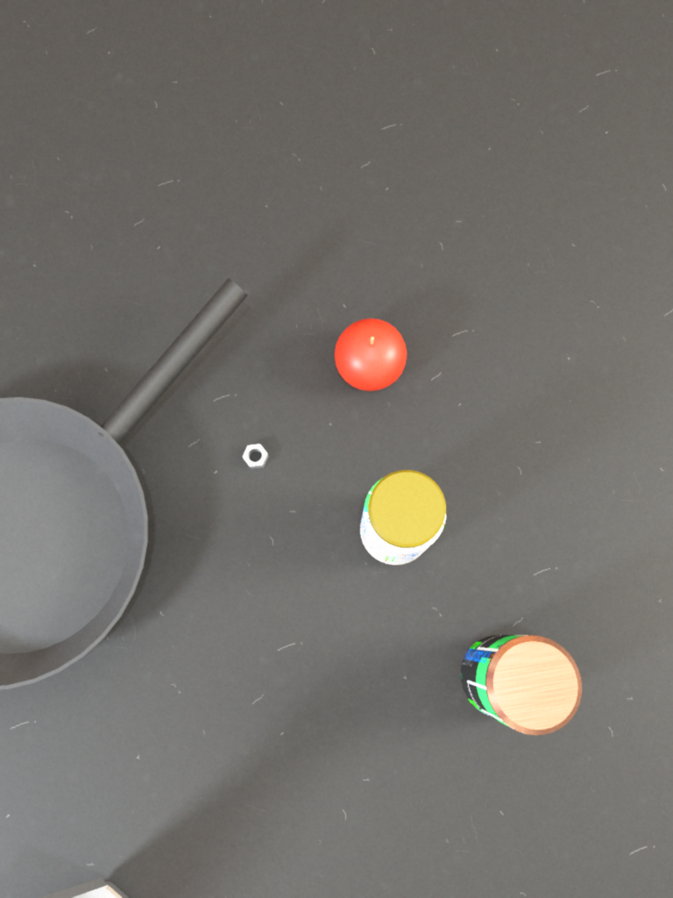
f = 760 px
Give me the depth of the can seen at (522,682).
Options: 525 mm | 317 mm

525 mm

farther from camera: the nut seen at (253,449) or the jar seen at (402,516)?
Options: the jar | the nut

the nut

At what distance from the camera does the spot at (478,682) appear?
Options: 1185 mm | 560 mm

560 mm

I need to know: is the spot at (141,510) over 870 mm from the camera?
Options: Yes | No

No

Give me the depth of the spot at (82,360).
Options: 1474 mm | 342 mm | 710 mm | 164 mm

710 mm

